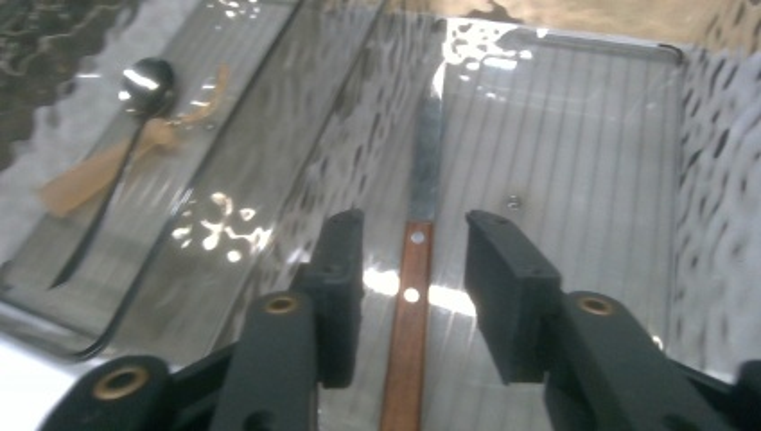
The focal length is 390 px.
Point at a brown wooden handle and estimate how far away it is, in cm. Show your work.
Pixel: (402, 397)
Edge pixels: (394, 325), (427, 327)
Size in the image = sqrt((427 - 394)**2 + (327 - 325)**2) = 33 px
Physical size ~ 1.5 cm
Distance = focal length * physical size / size in the image = 390 * 1.5 / 33 = 17.7 cm
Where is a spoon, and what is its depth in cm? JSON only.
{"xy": [146, 94], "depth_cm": 24.1}
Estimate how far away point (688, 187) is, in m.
0.180
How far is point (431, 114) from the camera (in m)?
0.229
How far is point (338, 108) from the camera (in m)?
0.147
